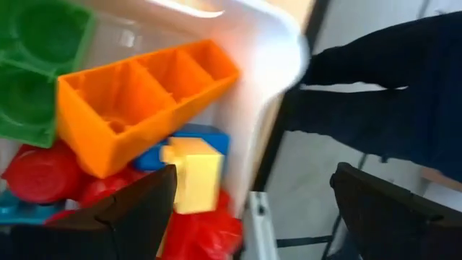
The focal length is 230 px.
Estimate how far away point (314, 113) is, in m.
0.801
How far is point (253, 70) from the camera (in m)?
0.132
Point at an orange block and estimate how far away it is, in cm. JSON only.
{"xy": [144, 101], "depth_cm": 10.4}
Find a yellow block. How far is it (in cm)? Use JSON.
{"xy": [195, 173], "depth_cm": 11.6}
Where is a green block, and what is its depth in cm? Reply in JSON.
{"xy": [32, 65], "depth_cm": 9.6}
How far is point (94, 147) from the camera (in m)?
0.091
